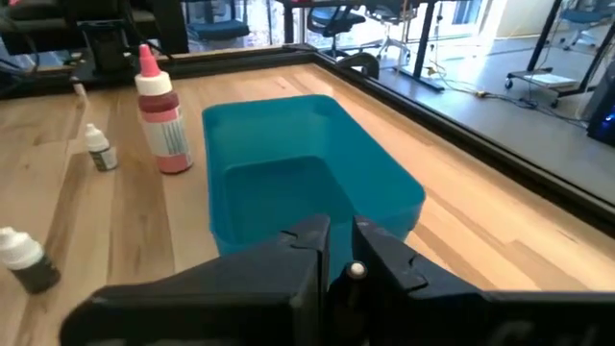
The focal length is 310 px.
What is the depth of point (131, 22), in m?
0.496
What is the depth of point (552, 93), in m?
2.667
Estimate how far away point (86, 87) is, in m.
0.484
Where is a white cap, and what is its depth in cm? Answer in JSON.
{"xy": [22, 253], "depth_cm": 18.8}
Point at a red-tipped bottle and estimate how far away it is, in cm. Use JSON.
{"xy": [159, 100], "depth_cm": 27.3}
